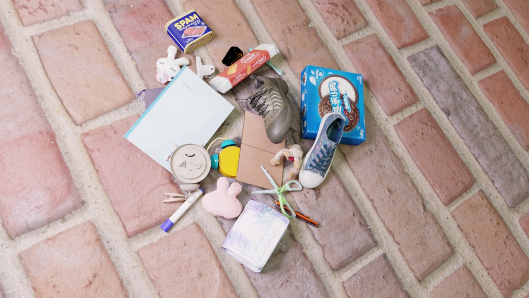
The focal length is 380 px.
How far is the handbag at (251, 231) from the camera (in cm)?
99.6
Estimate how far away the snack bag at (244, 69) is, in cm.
113.9
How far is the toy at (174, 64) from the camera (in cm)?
110.6
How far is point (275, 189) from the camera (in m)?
1.046
